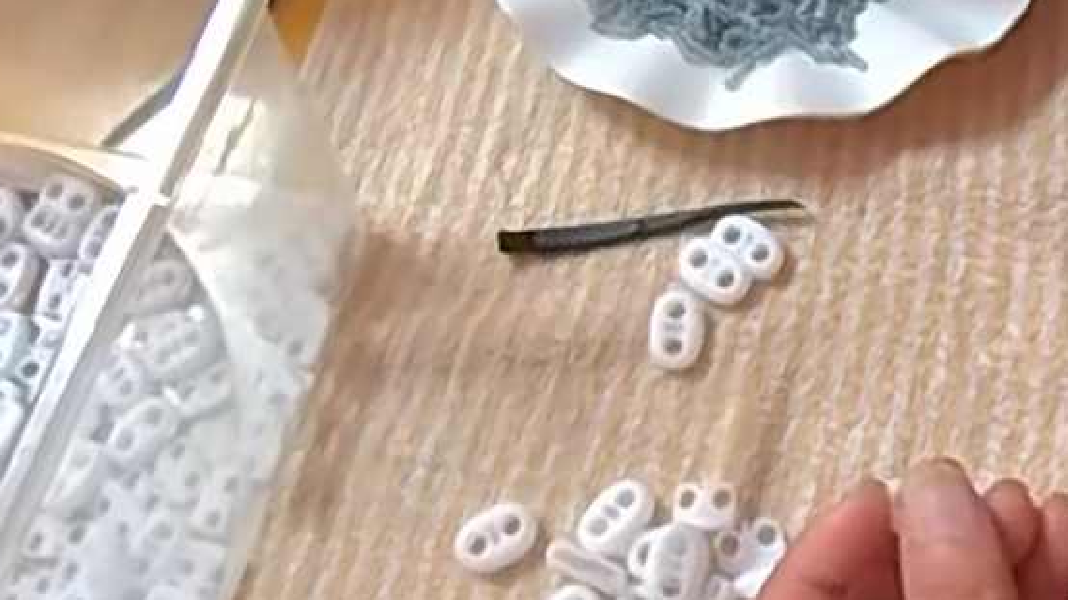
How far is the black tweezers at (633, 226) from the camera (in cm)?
41.1
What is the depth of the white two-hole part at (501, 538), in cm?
37.9
